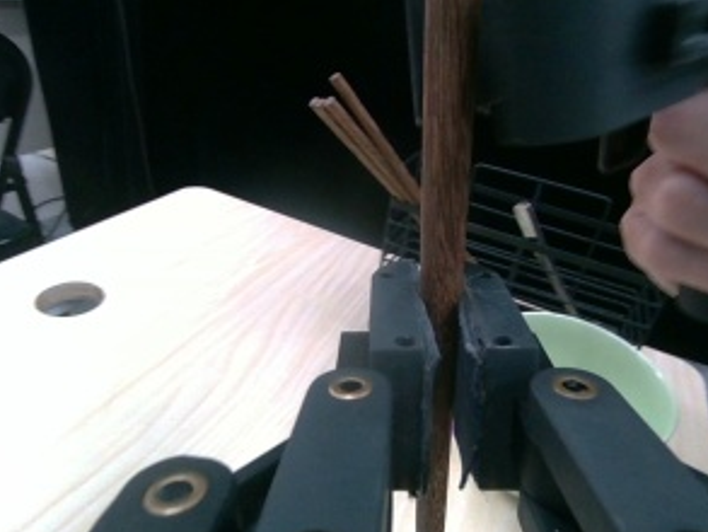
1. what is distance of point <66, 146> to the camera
1.39 meters.
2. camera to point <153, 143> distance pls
1.54 meters.
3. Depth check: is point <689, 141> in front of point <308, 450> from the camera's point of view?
No.
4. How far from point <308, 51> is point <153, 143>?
0.59 meters.
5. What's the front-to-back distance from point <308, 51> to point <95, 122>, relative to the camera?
0.20 meters.
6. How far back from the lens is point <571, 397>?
0.06 meters.
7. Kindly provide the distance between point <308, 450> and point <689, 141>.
0.14 meters.
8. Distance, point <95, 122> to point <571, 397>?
1.57 meters.
